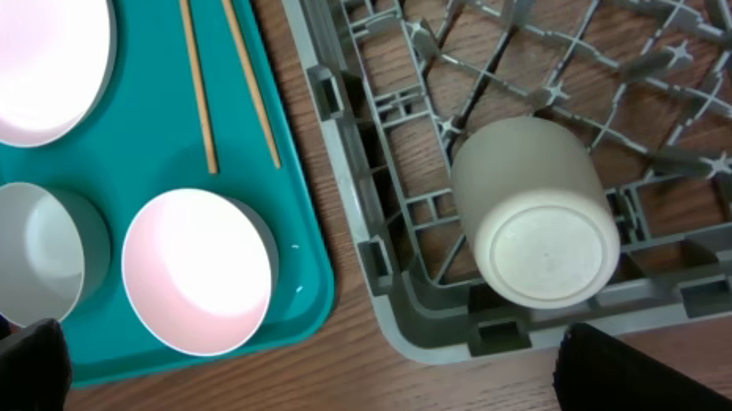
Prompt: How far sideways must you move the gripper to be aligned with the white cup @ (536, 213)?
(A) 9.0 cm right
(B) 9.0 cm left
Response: A

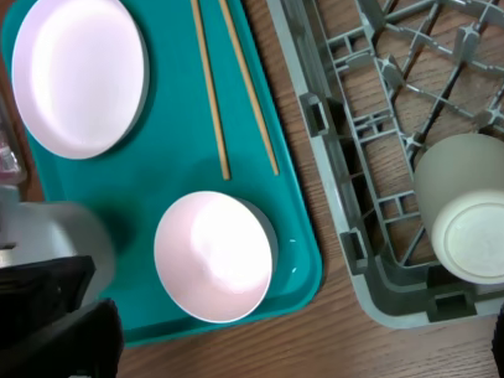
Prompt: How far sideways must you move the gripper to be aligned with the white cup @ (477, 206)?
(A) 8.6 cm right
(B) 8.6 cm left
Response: A

